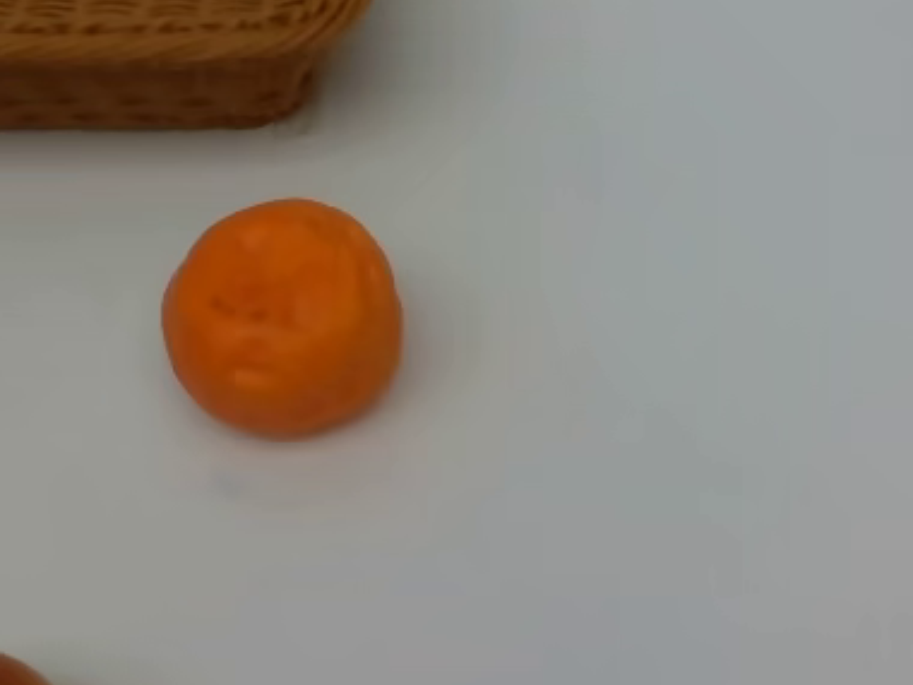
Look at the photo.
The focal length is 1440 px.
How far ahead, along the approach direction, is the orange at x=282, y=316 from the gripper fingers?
28.2cm
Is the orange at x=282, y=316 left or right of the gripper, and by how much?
left: 3.3cm
